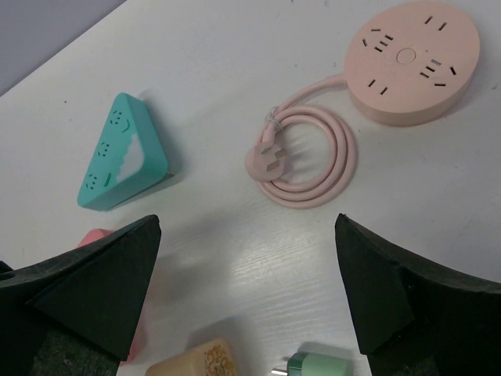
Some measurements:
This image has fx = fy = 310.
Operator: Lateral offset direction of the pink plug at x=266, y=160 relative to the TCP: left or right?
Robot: Right.
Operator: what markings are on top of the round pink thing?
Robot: dark socket slots and a faint circle
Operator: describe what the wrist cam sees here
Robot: Two dark gripper fingers over a light table with a round pink power strip and its coiled cord, a teal triangular strip, and parts of pink, tan and green objects near the bottom edge.
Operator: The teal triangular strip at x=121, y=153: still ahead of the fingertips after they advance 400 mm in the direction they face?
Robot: No.
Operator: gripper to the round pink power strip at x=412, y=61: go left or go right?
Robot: Right.
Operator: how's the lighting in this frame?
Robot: It's a bit dim, with soft shadows and some glare on the tabletop.
